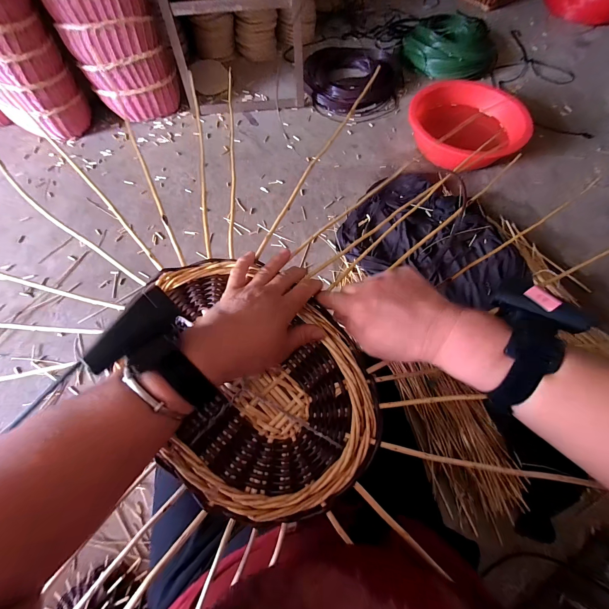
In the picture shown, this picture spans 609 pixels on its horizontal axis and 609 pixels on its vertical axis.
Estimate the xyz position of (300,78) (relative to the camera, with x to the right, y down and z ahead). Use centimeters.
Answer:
(-2.2, -112.3, 140.4)

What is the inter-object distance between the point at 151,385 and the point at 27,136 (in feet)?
6.586

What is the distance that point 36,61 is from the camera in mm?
1171

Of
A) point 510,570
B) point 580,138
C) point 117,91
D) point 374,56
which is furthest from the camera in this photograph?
point 374,56

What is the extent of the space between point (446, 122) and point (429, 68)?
0.649 m

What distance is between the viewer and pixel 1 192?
1283 millimetres

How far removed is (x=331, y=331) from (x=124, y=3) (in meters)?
1.671

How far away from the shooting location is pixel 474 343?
0.230 meters

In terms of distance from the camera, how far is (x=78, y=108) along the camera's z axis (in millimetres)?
1386

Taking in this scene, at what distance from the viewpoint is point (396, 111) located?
5.135 ft

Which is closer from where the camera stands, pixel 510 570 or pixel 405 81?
pixel 510 570

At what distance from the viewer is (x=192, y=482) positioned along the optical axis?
0.267 metres

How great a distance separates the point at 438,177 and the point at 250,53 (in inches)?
58.14

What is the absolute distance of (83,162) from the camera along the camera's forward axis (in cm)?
136.7

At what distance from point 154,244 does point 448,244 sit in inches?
47.07

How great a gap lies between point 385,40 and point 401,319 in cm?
246.2

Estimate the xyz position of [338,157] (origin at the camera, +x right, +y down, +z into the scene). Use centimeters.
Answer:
(17.0, -73.2, 140.1)

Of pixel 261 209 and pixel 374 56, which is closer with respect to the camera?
pixel 261 209

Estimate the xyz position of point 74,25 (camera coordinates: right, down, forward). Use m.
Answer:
(-0.914, -1.107, 1.120)

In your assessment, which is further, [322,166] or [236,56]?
[236,56]

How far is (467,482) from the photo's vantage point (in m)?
0.820

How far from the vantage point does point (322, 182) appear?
1329 mm

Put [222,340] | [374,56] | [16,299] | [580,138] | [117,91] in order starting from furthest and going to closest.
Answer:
[374,56] → [580,138] → [117,91] → [16,299] → [222,340]
